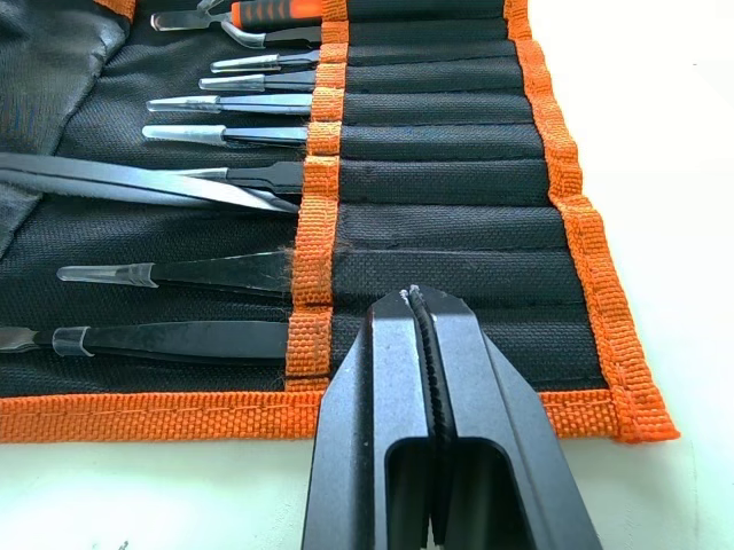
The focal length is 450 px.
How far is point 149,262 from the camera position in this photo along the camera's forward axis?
0.116 metres

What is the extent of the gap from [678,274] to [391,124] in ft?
0.302

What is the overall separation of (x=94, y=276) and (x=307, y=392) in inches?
2.51

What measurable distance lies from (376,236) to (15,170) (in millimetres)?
100

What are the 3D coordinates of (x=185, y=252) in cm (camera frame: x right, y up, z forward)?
(-4.8, 0.5, 11.8)

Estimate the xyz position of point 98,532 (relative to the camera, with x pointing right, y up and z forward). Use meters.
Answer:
(-0.056, -0.054, 0.090)

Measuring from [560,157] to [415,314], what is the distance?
0.250 ft

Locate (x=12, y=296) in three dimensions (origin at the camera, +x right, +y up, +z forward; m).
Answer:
(-0.090, -0.006, 0.111)

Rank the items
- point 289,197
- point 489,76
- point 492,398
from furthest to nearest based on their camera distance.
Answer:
point 489,76 → point 289,197 → point 492,398

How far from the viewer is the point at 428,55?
0.162m

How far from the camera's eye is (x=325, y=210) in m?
0.122

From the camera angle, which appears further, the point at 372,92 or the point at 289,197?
the point at 372,92

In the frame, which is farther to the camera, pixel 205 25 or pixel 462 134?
pixel 205 25

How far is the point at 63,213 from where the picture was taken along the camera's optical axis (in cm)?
12.6

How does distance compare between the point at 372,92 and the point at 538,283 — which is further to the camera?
the point at 372,92

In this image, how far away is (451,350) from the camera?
71 millimetres

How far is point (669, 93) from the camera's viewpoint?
151 millimetres

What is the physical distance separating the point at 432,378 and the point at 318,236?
58 millimetres

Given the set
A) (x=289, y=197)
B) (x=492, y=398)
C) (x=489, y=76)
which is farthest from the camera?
(x=489, y=76)

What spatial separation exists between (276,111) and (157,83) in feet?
0.173

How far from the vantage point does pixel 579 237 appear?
0.383 ft

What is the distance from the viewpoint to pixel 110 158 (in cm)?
13.7

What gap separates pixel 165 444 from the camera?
0.323 ft
